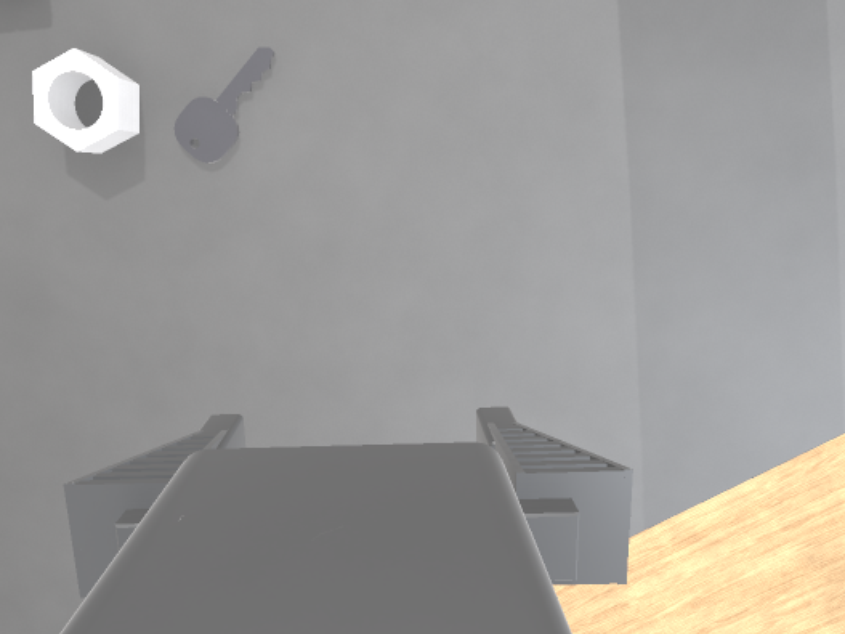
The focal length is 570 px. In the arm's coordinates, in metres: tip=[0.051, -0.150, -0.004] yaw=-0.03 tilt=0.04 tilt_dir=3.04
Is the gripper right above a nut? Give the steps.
Nut: pixel (63, 93)
Going straight down, the gripper lands at: (378, 351)
Offset right in the image ≈ -0.117 m
Offset up in the image ≈ 0.108 m
Image right, in the arm's axes = (cos(yaw), sin(yaw)) = (cos(-0.03), sin(-0.03)) = (1.000, -0.030)
Image up, in the arm's axes = (-sin(yaw), cos(yaw)) = (0.030, 1.000)
Move = offset right · image right + offset up · image up = -0.117 · (1.000, -0.030) + 0.108 · (0.030, 1.000) = (-0.114, 0.112) m
Target = tip + move = (0.051, -0.150) + (-0.114, 0.112) = (-0.063, -0.038) m
Length of the move = √((-0.114)² + 0.112²) = 0.160 m
Lined up (within 0.02 m)? 0.160 ≥ 0.02, so no
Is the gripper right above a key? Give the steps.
Key: pixel (220, 113)
Going straight down, the gripper lands at: (378, 351)
Offset right in the image ≈ -0.059 m
Offset up in the image ≈ 0.098 m
Image right, in the arm's axes = (cos(yaw), sin(yaw)) = (cos(-0.03), sin(-0.03)) = (1.000, -0.030)
Image up, in the arm's axes = (-sin(yaw), cos(yaw)) = (0.030, 1.000)
Move = offset right · image right + offset up · image up = -0.059 · (1.000, -0.030) + 0.098 · (0.030, 1.000) = (-0.056, 0.100) m
Target = tip + move = (0.051, -0.150) + (-0.056, 0.100) = (-0.005, -0.050) m
Length of the move = √((-0.056)² + 0.100²) = 0.115 m
Lined up (within 0.02 m)? 0.115 ≥ 0.02, so no
